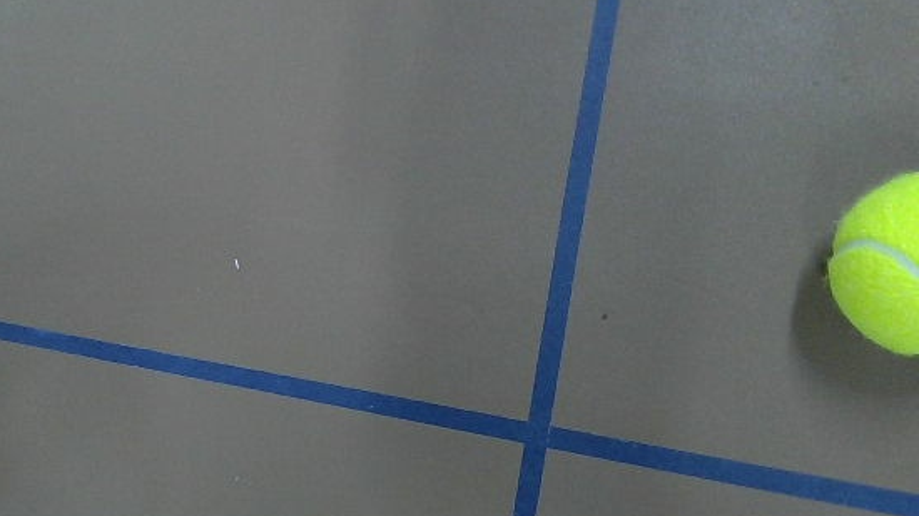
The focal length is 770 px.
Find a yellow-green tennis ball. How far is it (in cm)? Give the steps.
Pixel: (873, 268)
Endpoints: (873, 191), (873, 339)
Span in the image = 339 − 191 = 148 px
Physical span ≈ 5.4 cm
Distance from the camera = focal length × physical span ÷ span in the image = 770 × 5.4 ÷ 148 = 28.1 cm
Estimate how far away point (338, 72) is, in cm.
38.2
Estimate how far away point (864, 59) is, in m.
0.320
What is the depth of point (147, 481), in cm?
40.2
